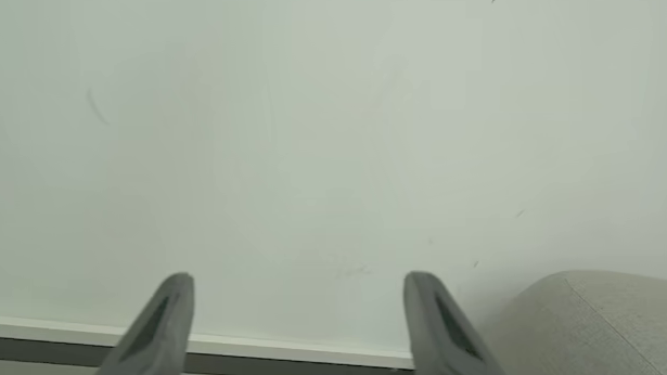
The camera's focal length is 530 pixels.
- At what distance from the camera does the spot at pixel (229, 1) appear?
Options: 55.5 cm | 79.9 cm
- 55.5 cm
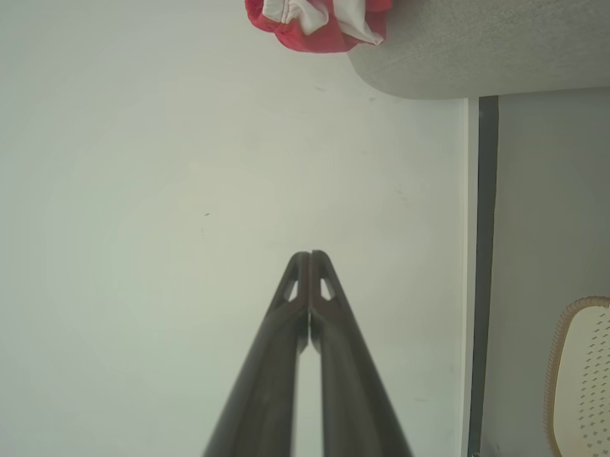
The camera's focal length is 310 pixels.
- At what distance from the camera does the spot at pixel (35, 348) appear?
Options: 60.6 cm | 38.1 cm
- 60.6 cm
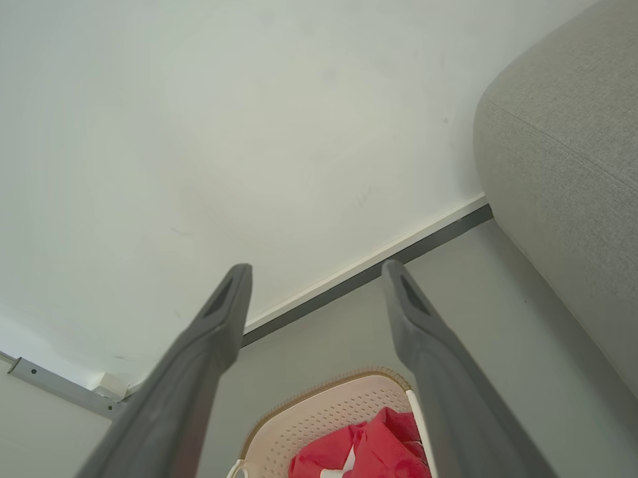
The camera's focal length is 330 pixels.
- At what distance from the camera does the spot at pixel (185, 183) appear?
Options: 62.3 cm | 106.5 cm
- 62.3 cm
